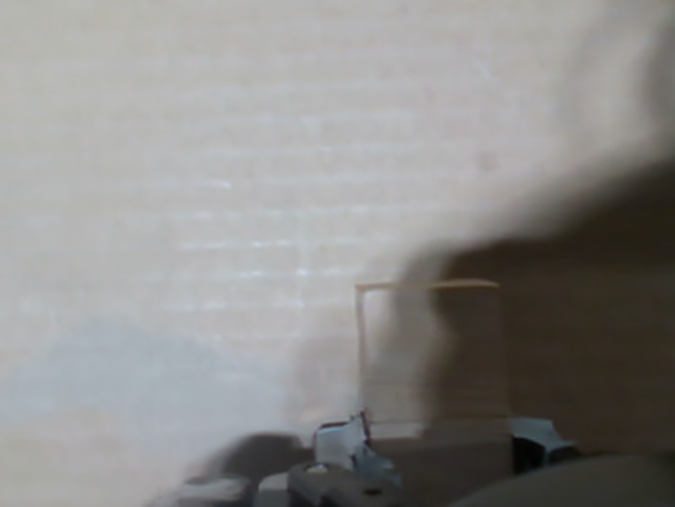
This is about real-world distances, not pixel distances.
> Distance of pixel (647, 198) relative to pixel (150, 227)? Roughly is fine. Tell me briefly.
Approximately 0.13 m.
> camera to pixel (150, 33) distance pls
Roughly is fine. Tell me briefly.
Somewhere near 0.22 m.
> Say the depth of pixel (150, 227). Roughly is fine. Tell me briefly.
Its depth is about 0.22 m.
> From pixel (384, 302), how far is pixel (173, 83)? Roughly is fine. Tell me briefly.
Just about 0.08 m.
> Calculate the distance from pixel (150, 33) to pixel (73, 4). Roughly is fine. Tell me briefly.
Just about 0.02 m.
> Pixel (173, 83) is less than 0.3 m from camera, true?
Yes.
